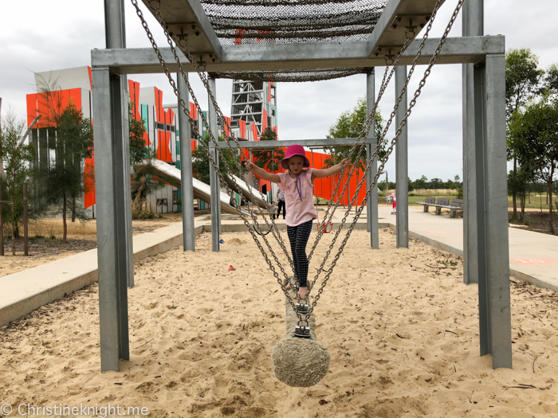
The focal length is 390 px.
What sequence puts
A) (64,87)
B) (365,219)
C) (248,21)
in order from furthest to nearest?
(64,87) → (365,219) → (248,21)

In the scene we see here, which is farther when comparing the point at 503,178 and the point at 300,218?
the point at 300,218

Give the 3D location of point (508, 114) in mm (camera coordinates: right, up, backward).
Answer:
(10114, 4172, -17172)

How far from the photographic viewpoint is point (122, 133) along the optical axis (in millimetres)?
2789

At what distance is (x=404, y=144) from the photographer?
24.6ft

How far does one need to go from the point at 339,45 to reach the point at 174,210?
62.5 feet

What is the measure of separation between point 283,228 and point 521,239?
6252 mm

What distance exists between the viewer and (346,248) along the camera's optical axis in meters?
8.09

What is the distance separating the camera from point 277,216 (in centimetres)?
1499

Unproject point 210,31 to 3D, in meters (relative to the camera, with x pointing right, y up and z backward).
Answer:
(-0.43, 1.10, -2.41)

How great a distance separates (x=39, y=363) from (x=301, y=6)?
4.60m

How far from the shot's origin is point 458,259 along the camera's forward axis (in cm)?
650

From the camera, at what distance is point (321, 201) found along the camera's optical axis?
102 feet

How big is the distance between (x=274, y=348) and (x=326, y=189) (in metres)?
24.9

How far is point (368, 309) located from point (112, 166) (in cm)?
274

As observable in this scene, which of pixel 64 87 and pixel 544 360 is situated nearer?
pixel 544 360

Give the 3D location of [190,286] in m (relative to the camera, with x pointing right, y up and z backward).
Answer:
(-1.14, -1.00, -5.06)

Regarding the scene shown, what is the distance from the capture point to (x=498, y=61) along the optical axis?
252 centimetres

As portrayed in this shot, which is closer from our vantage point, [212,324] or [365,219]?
[212,324]

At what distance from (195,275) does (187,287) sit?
75 cm

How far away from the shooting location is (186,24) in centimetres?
219

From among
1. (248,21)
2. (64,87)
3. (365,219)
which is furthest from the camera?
(64,87)

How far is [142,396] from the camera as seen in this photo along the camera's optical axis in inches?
92.7
